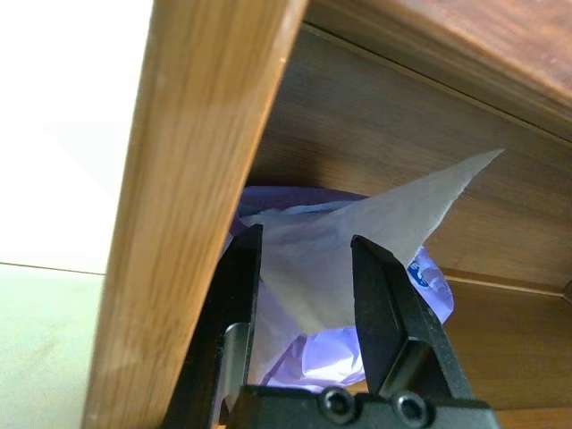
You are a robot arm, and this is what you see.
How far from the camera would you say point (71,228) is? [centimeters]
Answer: 8.7 cm
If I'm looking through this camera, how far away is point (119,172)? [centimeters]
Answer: 8.1 cm
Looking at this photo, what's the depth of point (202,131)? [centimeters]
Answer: 3.8 cm
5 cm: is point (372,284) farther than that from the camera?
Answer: yes
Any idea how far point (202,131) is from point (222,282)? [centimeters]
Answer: 4.5 cm
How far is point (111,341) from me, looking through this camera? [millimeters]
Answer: 47 mm
